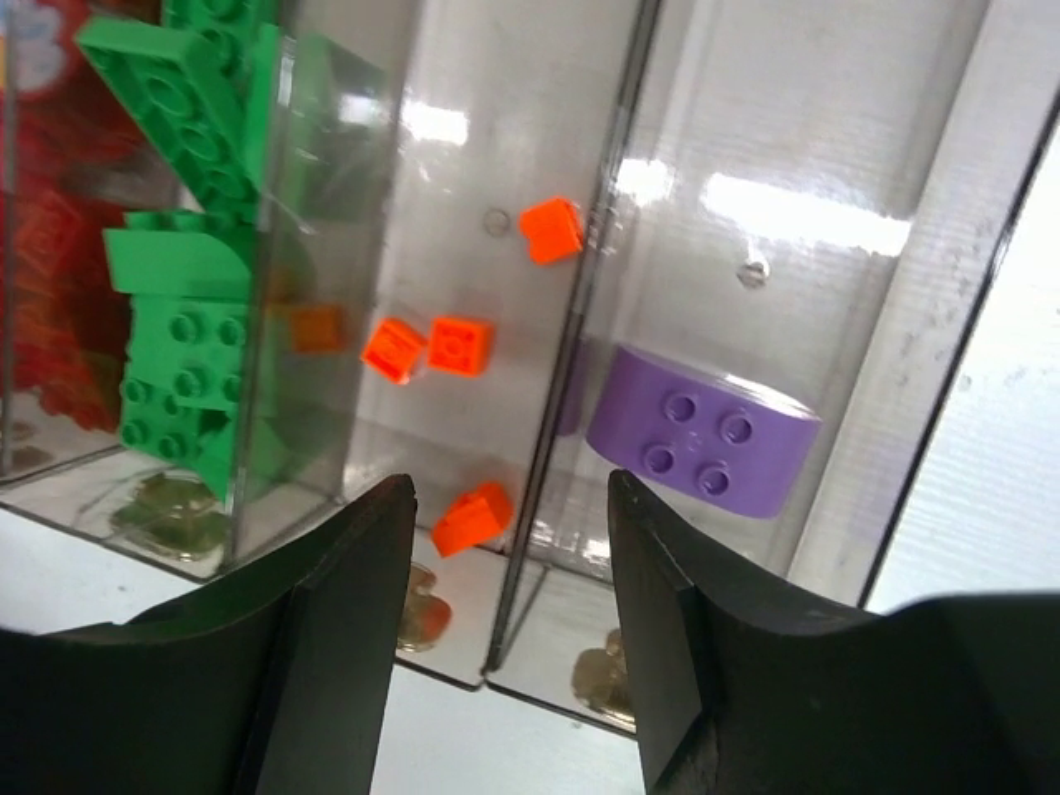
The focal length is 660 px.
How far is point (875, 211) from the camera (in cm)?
17.8
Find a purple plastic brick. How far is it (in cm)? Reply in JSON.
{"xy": [722, 439], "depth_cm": 17.7}
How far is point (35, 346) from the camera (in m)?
0.195
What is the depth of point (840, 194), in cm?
18.0
